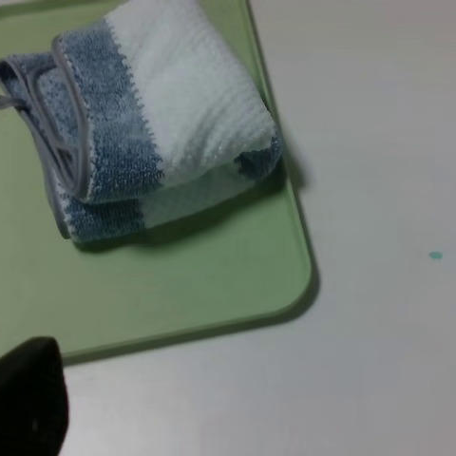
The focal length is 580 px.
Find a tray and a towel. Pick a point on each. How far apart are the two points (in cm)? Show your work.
Tray: pixel (228, 268), depth ≈ 40.9 cm
Towel: pixel (152, 125), depth ≈ 40.2 cm
Difference in the image plane ≈ 11.2 cm
Depth difference = 40.9 - 40.2 = 0.7 cm
Straight-line distance = √(difference in the image plane² + depth difference²) = √(11.2² + 0.7²) = 11.2 cm
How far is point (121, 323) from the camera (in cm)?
39.0
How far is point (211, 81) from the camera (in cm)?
41.1
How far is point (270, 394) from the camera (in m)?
0.36
